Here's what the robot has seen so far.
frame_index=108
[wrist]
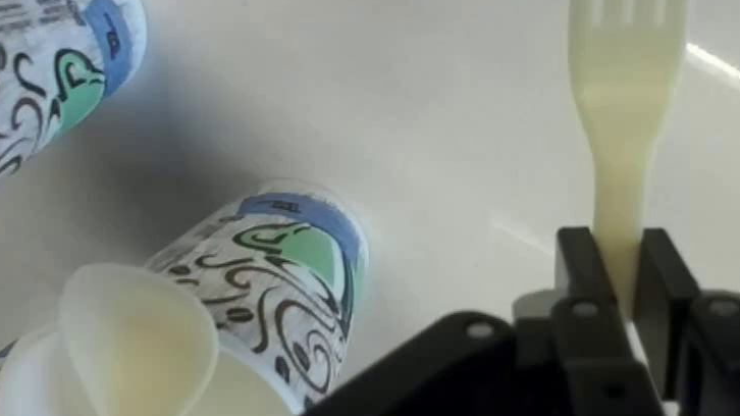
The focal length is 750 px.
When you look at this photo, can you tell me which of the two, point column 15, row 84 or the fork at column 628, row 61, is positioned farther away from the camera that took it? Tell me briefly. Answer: I think point column 15, row 84.
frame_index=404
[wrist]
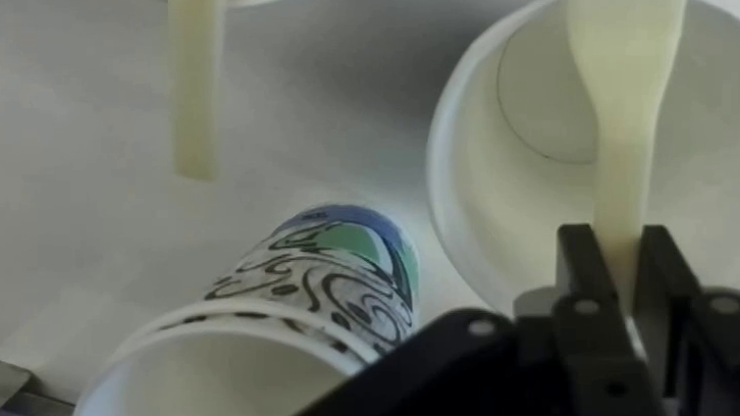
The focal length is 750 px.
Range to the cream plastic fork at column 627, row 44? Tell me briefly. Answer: Roughly 13.9 centimeters.
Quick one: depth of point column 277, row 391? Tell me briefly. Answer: That's 22.9 centimeters.
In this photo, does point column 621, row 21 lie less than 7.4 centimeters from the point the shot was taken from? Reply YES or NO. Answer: NO
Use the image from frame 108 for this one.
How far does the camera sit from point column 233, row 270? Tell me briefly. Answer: About 22.3 centimeters from the camera.
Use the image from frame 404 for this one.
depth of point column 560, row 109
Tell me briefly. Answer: 26.0 centimeters or so.
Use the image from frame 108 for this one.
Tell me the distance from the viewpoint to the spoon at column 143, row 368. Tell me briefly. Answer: Estimated at 18.8 centimeters.
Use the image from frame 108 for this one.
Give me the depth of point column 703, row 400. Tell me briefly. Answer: 11.7 centimeters.
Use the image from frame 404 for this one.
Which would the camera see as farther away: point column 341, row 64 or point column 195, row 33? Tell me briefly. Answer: Probably point column 341, row 64.
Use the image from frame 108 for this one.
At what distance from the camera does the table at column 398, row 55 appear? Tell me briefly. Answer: Maybe 26.8 centimeters.
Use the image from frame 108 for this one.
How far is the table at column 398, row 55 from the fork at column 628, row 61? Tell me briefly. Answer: Somewhere around 10.8 centimeters.
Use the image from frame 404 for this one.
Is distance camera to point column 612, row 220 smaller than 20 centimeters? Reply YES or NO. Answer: YES
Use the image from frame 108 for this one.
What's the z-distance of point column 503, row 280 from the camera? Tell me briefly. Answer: 29.6 centimeters or so.
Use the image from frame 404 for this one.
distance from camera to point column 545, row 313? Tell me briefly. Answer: It's roughly 13.9 centimeters from the lens.
